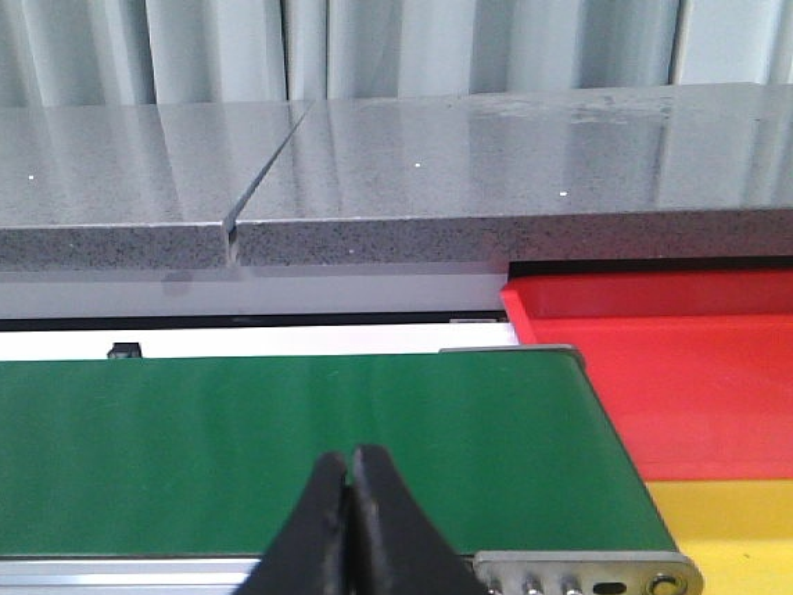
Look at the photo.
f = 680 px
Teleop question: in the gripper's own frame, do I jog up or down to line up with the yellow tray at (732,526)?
Down.

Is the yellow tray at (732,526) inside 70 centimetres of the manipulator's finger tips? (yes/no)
Yes.

